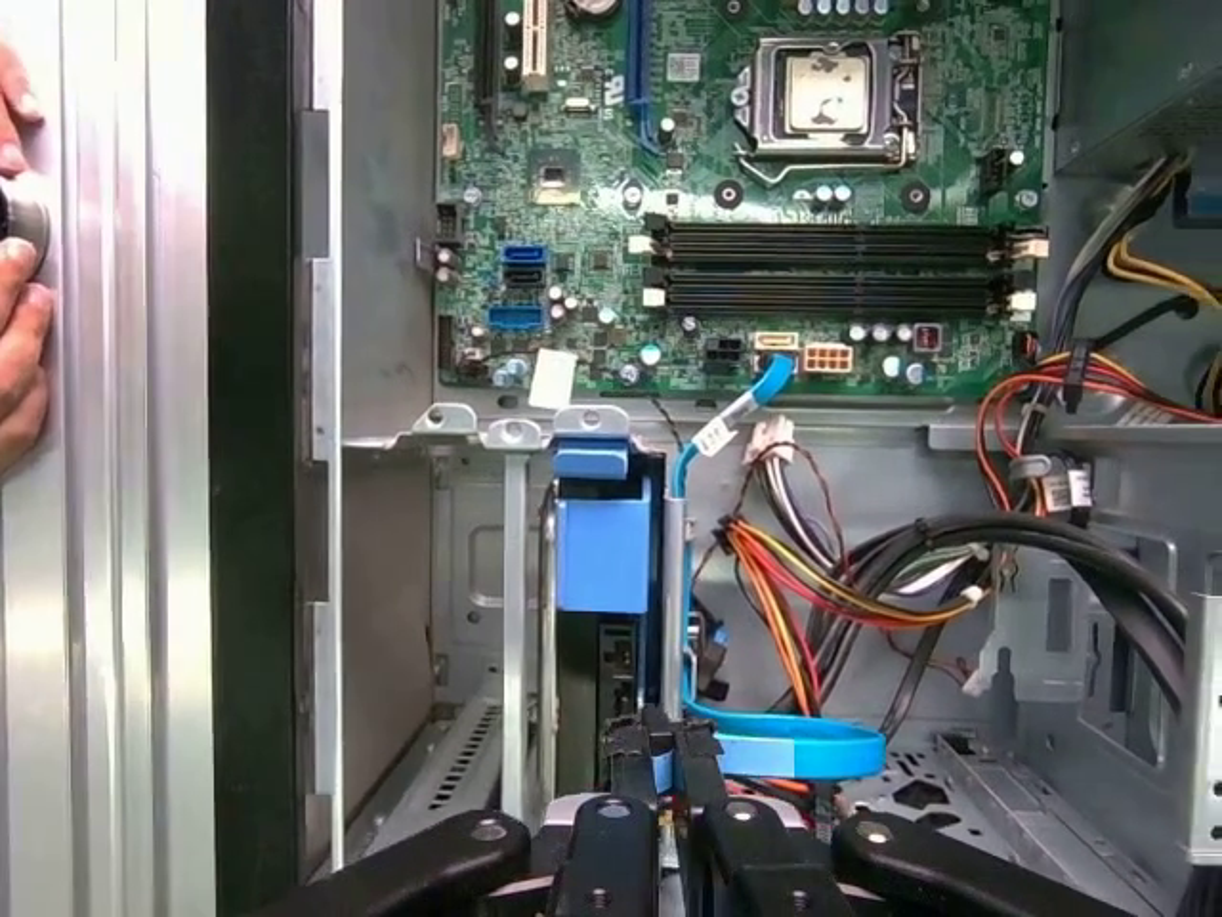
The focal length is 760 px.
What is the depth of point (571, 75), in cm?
31.5
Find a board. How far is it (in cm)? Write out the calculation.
Location: (982, 48)
Endpoints: (439, 193), (1040, 201)
Size in the image = sqrt((1040 - 439)**2 + (201 - 193)**2) = 601 px
Real size ~ 24.9 cm
Distance = focal length * real size / size in the image = 760 * 24.9 / 601 = 31.5 cm
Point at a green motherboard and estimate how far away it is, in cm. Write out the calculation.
Location: (694, 190)
Endpoints: (438, 195), (1042, 199)
Size in the image = sqrt((1042 - 438)**2 + (199 - 195)**2) = 604 px
Real size ~ 25.0 cm
Distance = focal length * real size / size in the image = 760 * 25.0 / 604 = 31.5 cm
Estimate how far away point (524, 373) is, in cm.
31.6
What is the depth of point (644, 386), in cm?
32.0
